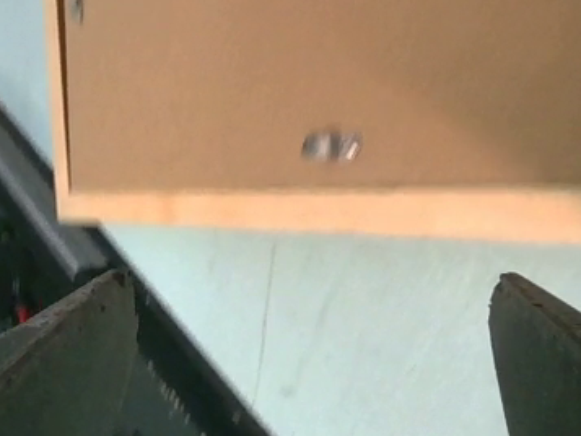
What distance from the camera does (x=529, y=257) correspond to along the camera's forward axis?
0.206 m

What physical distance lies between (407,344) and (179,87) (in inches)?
5.69

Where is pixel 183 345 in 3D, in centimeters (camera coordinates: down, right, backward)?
(6.1, -5.1, -33.8)

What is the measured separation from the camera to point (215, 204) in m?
0.288

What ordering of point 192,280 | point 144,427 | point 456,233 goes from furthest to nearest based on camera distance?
point 144,427 → point 192,280 → point 456,233

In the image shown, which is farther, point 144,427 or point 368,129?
point 144,427

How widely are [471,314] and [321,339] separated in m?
0.069

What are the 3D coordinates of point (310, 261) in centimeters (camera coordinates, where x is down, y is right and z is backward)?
(1.7, 0.8, -27.3)

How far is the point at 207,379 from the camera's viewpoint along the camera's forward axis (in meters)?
0.328

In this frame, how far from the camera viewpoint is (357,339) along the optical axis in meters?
0.259

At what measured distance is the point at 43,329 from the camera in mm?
109

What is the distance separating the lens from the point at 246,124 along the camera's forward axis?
0.273 metres

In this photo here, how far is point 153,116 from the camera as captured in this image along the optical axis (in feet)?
1.031

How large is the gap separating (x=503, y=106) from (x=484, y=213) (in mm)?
32

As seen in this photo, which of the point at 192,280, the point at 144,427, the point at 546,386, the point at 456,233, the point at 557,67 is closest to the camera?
the point at 546,386

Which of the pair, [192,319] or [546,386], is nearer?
[546,386]

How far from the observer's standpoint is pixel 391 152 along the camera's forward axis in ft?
0.742

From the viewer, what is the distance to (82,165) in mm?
358

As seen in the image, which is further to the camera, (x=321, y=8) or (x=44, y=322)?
(x=321, y=8)

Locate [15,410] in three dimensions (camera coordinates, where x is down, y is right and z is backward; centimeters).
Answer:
(2.4, -3.4, -9.0)

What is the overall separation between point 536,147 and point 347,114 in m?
0.069

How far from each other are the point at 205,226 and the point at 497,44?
0.472 ft

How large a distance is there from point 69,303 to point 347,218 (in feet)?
0.434
